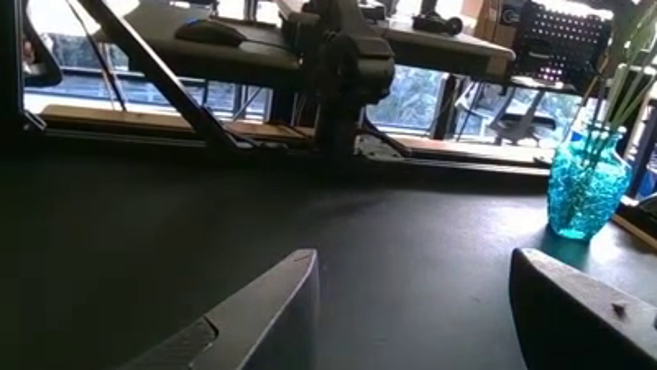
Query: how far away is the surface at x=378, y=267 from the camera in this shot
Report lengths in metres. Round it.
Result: roughly 0.47 metres
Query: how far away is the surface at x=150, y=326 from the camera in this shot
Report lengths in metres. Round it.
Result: roughly 0.35 metres
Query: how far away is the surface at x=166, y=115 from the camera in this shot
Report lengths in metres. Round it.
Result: roughly 0.66 metres
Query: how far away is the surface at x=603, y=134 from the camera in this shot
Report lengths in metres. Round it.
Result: roughly 0.56 metres
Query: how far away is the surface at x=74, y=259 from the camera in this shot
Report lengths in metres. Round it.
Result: roughly 0.41 metres
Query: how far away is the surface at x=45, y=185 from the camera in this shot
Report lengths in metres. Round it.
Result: roughly 0.52 metres
